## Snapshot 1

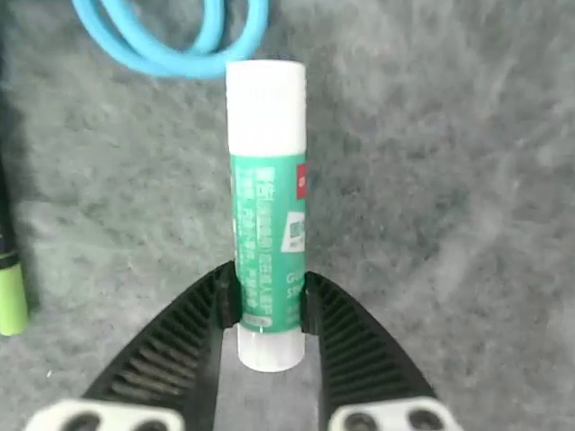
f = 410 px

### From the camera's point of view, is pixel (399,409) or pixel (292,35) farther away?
pixel (292,35)

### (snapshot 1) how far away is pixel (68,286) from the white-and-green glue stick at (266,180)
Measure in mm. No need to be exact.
91 millimeters

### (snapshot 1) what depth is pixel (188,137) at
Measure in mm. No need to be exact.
130 millimeters

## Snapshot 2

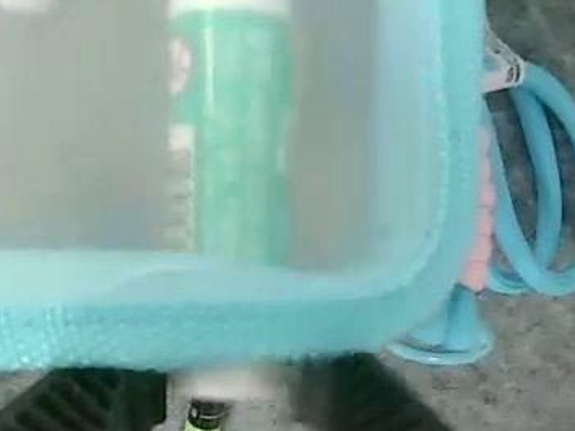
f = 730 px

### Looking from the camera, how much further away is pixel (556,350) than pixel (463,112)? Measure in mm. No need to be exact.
89 millimeters

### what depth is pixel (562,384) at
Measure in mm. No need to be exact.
217 millimeters

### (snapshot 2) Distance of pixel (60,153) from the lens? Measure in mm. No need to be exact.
172 millimeters

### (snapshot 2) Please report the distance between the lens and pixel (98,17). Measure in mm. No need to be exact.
169 millimeters

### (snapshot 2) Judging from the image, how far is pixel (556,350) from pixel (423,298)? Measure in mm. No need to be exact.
109 millimeters

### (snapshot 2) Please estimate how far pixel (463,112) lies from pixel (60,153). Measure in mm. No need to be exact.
97 millimeters

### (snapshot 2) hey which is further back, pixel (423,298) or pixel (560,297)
pixel (560,297)

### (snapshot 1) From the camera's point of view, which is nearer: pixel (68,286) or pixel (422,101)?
pixel (422,101)

